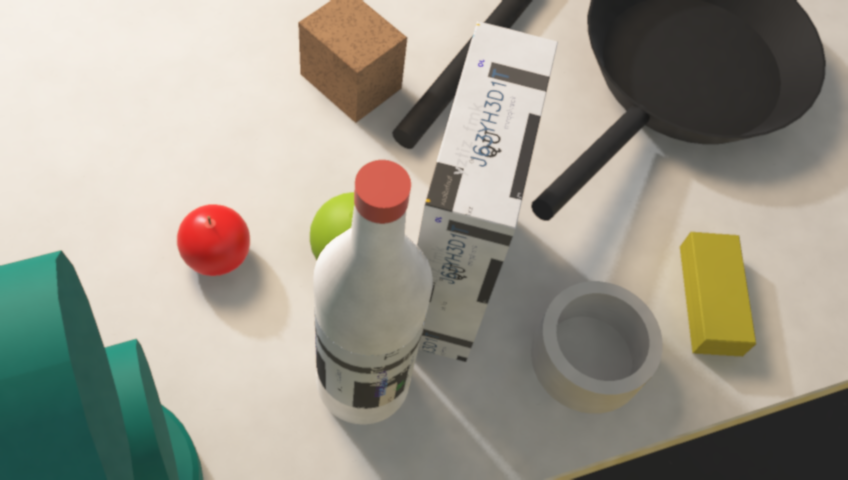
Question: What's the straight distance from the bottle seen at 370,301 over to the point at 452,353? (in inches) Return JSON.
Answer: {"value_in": 8.6}

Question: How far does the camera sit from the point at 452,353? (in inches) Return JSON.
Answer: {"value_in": 29.4}

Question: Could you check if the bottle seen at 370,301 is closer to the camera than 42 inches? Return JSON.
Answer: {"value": true}

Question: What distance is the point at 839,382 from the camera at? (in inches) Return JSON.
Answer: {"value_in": 30.7}

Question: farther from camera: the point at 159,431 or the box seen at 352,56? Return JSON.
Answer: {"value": "box seen at 352,56"}

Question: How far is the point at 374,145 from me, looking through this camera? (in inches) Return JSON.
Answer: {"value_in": 33.6}

